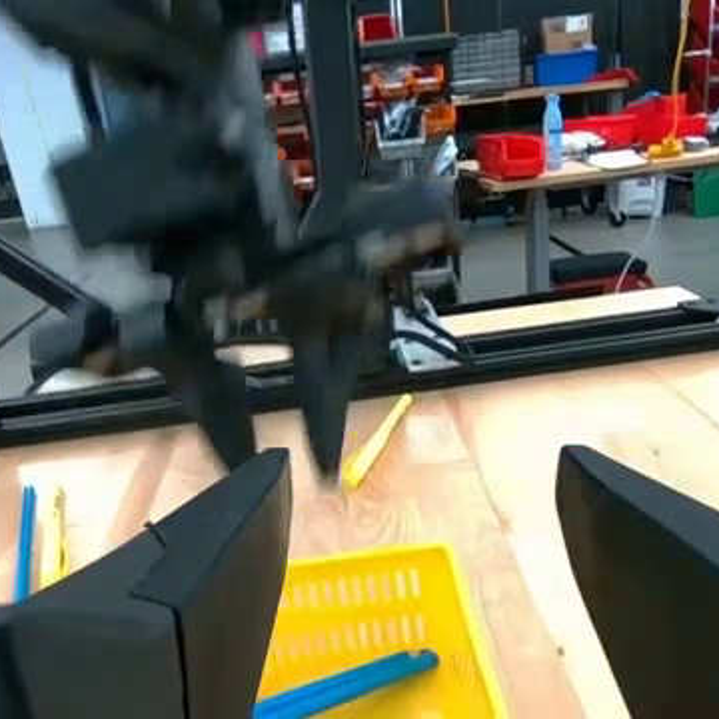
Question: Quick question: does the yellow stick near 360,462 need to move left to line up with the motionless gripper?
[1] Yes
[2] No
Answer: [2] No

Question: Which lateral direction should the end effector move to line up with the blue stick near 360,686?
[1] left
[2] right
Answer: [1] left

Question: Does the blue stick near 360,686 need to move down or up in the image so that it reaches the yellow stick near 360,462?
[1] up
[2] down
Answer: [1] up

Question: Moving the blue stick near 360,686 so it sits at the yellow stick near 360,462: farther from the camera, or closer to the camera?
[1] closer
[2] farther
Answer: [2] farther

